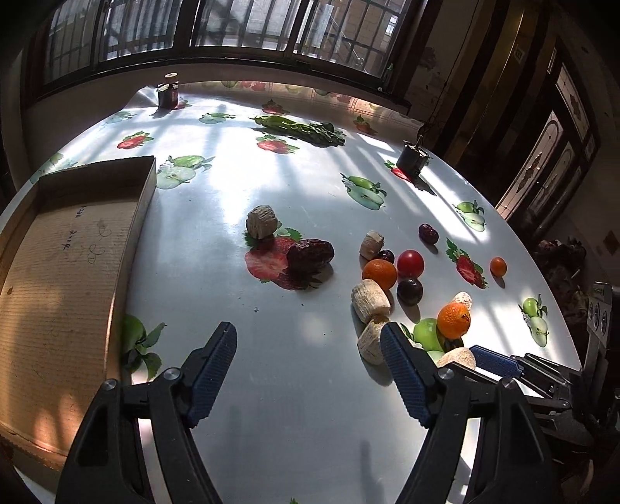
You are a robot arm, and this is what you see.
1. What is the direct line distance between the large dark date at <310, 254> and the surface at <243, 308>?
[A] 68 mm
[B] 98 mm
A
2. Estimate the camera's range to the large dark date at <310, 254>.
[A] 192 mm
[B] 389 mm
A
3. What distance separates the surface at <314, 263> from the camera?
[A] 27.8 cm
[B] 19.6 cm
B
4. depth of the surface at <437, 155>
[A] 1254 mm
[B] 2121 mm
A
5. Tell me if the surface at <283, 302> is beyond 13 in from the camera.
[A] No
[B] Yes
A
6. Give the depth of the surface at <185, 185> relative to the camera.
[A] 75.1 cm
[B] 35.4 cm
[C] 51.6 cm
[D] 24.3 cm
D
